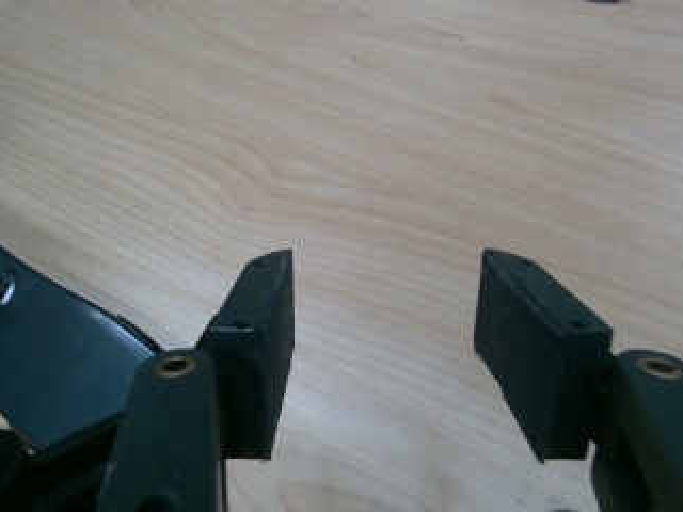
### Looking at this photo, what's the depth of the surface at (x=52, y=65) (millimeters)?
314 millimeters.

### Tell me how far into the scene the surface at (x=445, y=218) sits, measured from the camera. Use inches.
8.3 inches.

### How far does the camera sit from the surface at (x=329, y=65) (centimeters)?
29.0 centimeters.

